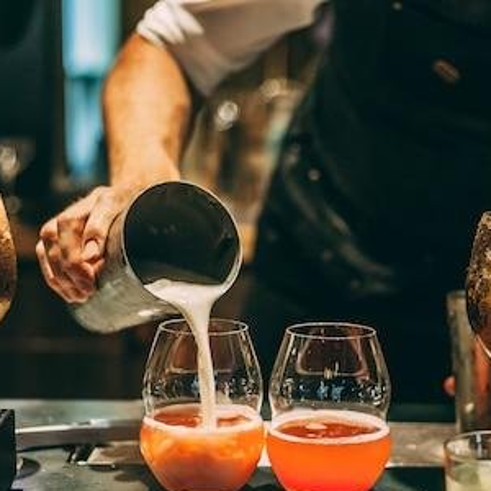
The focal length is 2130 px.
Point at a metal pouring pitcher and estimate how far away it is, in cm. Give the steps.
Position in the image: (161, 254)
Edge pixels: (79, 323), (221, 203)
Size in pixels = sqrt((221 - 79)^2 + (323 - 203)^2) = 186 px
Real size ≈ 12.4 cm
Distance from the camera = focal length * real size / size in pixels = 2130 * 12.4 / 186 = 142.0 cm
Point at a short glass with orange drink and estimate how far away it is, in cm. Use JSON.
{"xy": [329, 413], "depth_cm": 140.0}
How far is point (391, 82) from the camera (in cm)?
191.4
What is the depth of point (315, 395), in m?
1.395
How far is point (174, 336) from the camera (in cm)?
141.5
